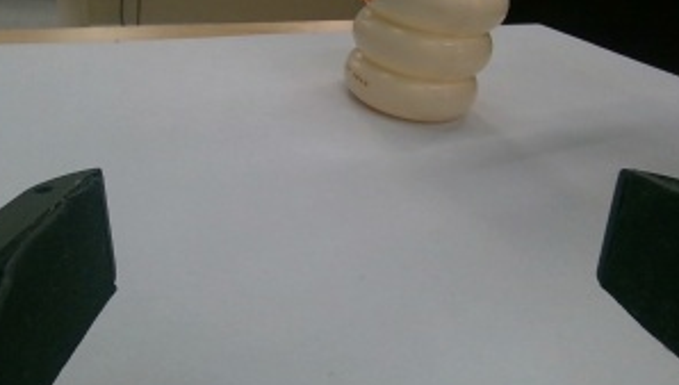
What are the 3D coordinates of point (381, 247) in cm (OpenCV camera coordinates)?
(2.0, 2.6, 24.3)

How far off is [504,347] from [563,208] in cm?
13.3

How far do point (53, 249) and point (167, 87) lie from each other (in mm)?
302

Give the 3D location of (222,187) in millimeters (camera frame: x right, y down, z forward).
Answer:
(-62, -2, 258)

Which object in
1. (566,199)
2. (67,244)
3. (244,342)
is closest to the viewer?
(67,244)

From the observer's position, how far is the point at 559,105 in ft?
1.52

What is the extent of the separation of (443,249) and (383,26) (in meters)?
0.17

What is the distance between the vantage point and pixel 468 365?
0.19 meters

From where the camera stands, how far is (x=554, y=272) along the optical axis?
0.25 meters

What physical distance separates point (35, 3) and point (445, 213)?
2.92m

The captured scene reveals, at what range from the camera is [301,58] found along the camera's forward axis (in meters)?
0.45

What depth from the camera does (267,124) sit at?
0.33 metres

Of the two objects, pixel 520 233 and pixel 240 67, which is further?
pixel 240 67

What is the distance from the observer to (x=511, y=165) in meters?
0.34

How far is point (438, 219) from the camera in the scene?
0.27 m

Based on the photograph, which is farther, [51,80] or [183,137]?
[51,80]

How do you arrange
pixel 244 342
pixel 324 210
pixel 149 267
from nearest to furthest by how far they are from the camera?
1. pixel 244 342
2. pixel 149 267
3. pixel 324 210

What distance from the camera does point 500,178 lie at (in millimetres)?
323

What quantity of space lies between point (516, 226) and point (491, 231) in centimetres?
1.9

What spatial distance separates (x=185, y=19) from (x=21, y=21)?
127.4cm

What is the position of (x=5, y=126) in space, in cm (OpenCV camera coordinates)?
(-19.2, -3.8, 26.9)

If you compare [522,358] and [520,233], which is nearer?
[522,358]

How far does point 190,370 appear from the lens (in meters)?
0.17
